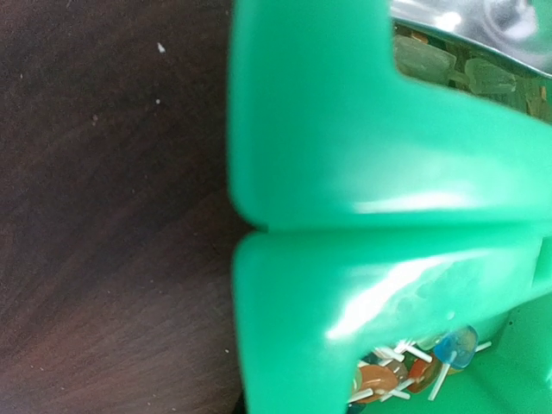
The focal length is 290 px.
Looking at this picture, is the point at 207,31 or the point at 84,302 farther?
the point at 84,302

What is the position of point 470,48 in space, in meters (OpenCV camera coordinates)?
(0.073, -0.065, 0.084)

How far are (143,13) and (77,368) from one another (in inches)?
7.61

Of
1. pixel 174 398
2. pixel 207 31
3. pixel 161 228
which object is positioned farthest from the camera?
pixel 174 398

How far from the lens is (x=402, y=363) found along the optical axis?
0.110 meters

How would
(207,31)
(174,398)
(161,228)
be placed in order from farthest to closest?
(174,398)
(161,228)
(207,31)

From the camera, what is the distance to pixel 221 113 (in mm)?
103

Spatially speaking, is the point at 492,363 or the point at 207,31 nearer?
the point at 207,31

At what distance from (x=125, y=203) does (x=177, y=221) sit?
0.024m

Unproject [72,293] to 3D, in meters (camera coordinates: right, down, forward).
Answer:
(-0.107, 0.039, 0.116)

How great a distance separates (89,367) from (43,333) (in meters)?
0.035

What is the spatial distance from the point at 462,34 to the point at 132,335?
0.673 ft

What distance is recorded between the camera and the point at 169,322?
0.416 ft

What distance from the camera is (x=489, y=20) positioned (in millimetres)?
85

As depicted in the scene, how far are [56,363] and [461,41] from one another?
27.0 centimetres

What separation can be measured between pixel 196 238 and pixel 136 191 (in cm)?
3.2

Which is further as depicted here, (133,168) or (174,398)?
(174,398)

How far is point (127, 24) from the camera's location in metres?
0.087

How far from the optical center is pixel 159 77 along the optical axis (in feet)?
0.314

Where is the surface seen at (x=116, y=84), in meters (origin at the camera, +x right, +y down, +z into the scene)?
(-0.066, -0.052, 0.094)

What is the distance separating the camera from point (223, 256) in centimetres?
12.0

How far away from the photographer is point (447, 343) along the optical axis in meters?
0.113

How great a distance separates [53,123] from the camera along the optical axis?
9.3 cm
